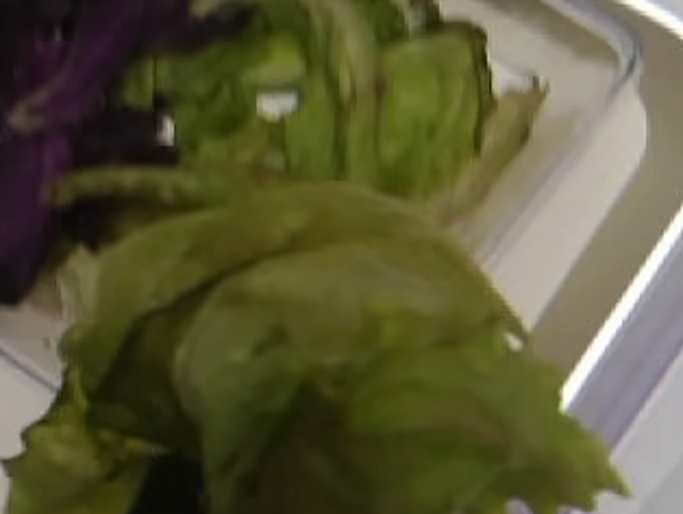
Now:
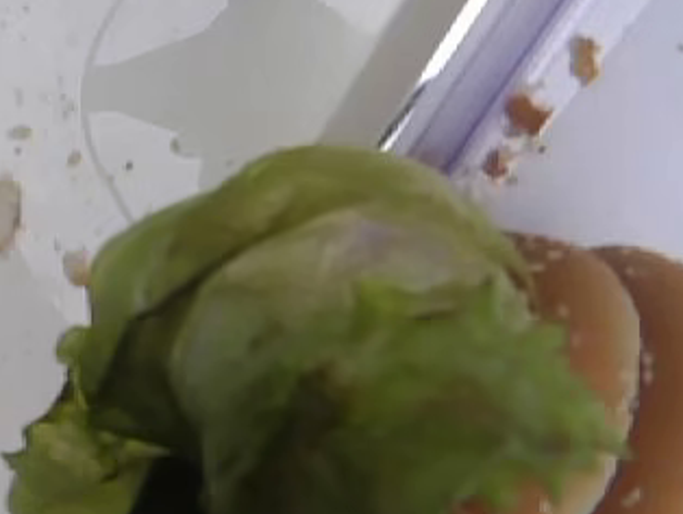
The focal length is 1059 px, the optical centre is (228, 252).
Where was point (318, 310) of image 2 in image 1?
moved
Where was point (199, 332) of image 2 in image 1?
moved
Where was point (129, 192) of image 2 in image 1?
out of view
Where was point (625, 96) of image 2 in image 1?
out of view
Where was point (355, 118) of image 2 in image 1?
out of view
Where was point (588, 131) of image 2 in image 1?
out of view
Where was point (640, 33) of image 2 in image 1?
out of view
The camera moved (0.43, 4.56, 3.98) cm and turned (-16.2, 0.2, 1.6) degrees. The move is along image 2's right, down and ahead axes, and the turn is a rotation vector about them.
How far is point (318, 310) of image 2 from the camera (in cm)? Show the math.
Same point in image 1: it moved, so can't triangulate
Estimated depth: about 10.0 cm
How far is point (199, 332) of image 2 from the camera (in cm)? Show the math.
Same point in image 1: it moved, so can't triangulate
Estimated depth: about 10.7 cm
